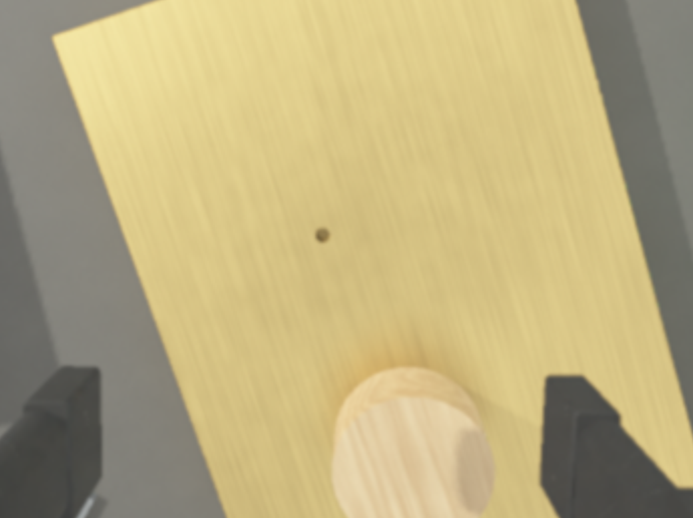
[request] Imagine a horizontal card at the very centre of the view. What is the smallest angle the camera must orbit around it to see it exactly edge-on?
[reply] about 77 deg
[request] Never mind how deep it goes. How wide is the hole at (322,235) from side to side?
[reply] about 0.5 cm
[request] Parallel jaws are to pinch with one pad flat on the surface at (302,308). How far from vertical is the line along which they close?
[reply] about 0 deg
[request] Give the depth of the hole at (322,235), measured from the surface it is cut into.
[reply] about 0.7 cm
